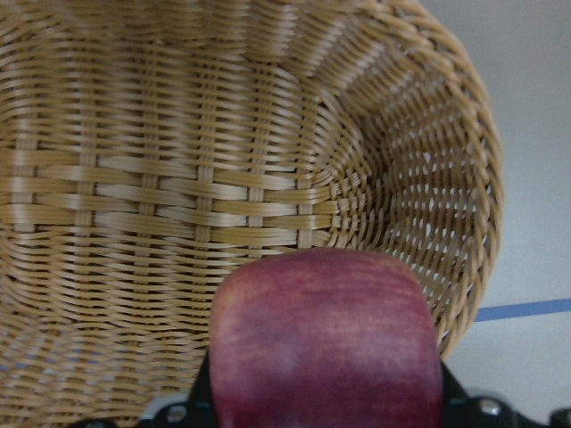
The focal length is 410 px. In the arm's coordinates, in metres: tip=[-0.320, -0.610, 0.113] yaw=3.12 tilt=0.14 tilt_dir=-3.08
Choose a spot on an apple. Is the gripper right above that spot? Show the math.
Apple: pixel (324, 338)
Going straight down, the gripper lands at: (281, 286)
Gap right in the image ≈ -0.002 m
Gap up in the image ≈ 0.019 m (as if seen from straight overhead; perspective puts the point's pixel below the landing spot)
Image right, in the arm's axes = (cos(yaw), sin(yaw)) = (cos(3.12), sin(3.12)) = (-1.000, 0.022)
Image up, in the arm's axes = (-sin(yaw), cos(yaw)) = (-0.022, -1.000)
Move = gap right · image right + gap up · image up = -0.002 · (-1.000, 0.022) + 0.019 · (-0.022, -1.000) = (0.002, -0.019) m
New position = tip + move = (-0.320, -0.610) + (0.002, -0.019) = (-0.318, -0.629) m
Distance to move = √(0.002² + (-0.019)²) = 0.019 m
Lined up (within 0.02 m)? 0.019 < 0.02, so yes
